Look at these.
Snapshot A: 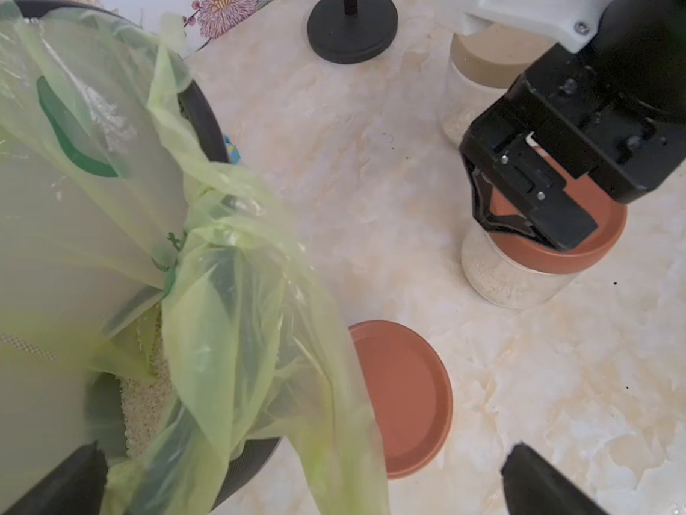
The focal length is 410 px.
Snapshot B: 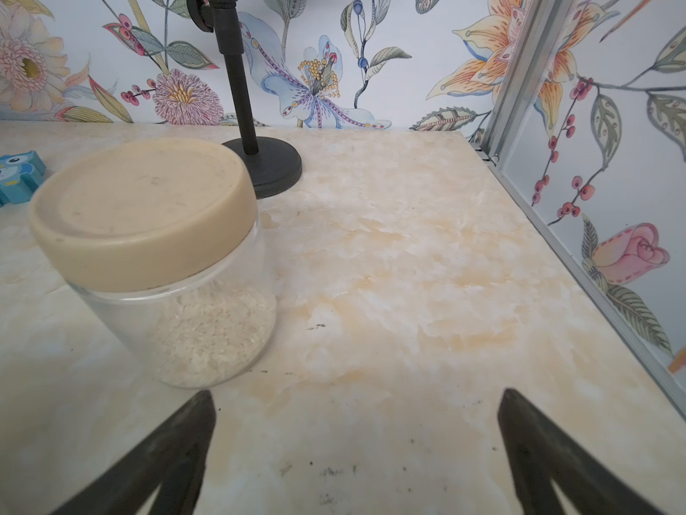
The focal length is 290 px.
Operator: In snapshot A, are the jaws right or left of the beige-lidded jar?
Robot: left
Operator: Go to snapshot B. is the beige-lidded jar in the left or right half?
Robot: left
